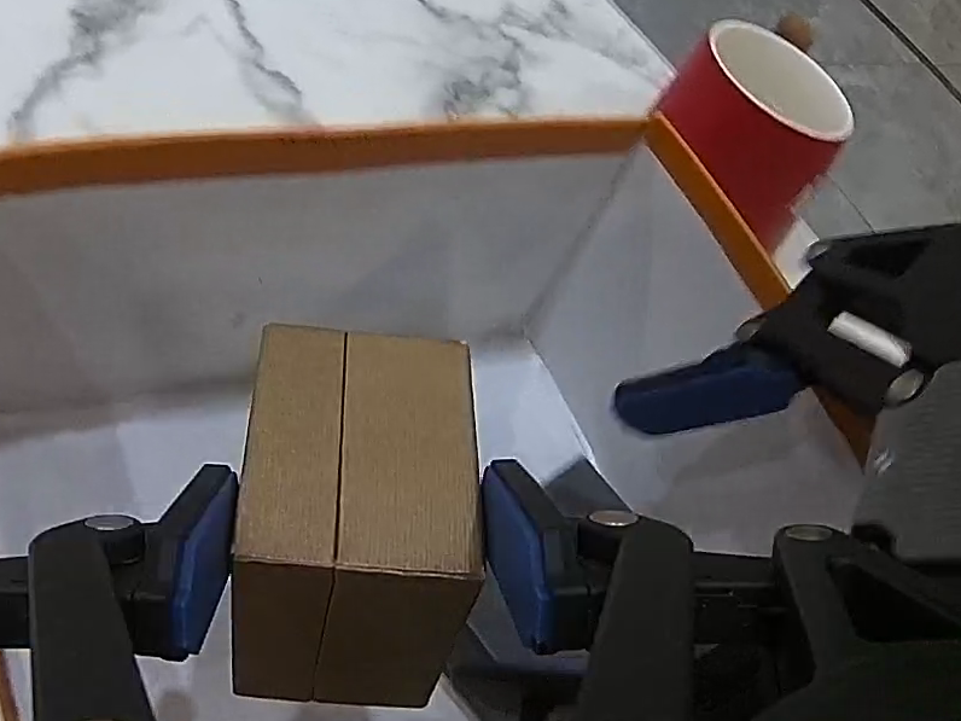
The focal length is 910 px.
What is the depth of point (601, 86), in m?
0.470
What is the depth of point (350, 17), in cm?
44.8
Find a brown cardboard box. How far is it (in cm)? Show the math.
Location: (360, 553)
Edges: (238, 508), (478, 528)
Size in pixels = sqrt((478 - 238)^2 + (528 - 508)^2) = 241 px
Actual size: about 3.4 cm
Depth = focal length * actual size / size in pixels = 910 * 3.4 / 241 = 12.8 cm
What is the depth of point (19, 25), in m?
0.379
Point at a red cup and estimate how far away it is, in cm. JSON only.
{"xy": [762, 116], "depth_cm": 33.2}
